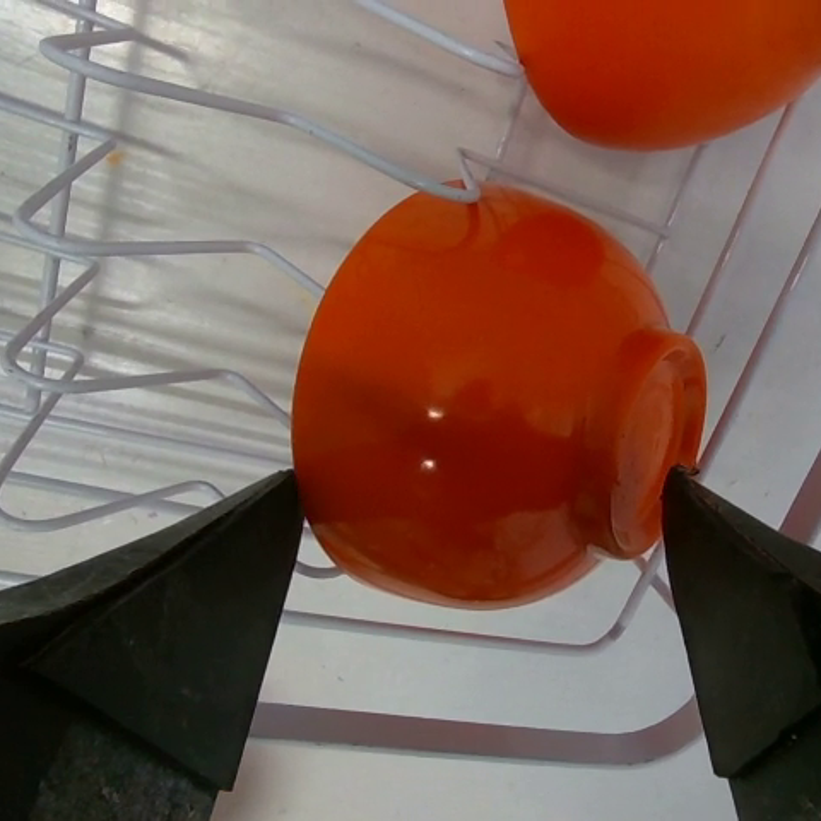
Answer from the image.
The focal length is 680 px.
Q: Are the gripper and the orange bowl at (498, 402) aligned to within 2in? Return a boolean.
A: true
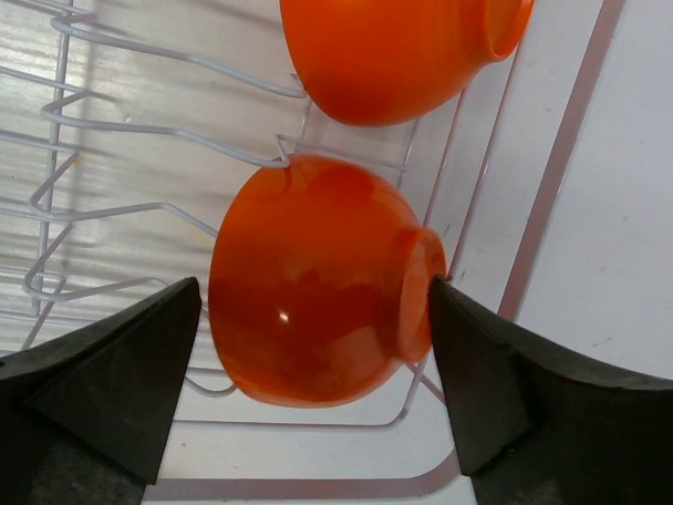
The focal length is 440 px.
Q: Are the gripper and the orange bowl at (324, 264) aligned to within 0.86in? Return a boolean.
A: true
